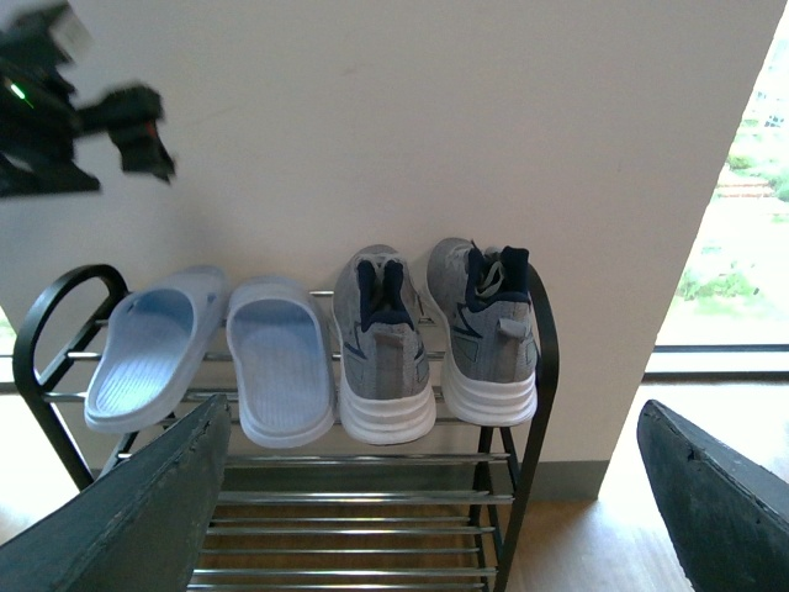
Does the rack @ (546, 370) appear on the left or right relative to the tool tip?
Relative to the gripper, the rack is on the right.
Tell me the distance from the camera to the rack. Give it in cm.
The rack is at a depth of 43.7cm.
